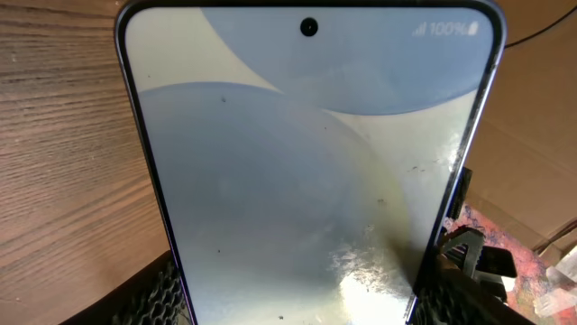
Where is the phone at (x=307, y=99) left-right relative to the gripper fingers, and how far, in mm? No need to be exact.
5 millimeters to the right.
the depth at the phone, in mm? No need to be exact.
62 millimeters.
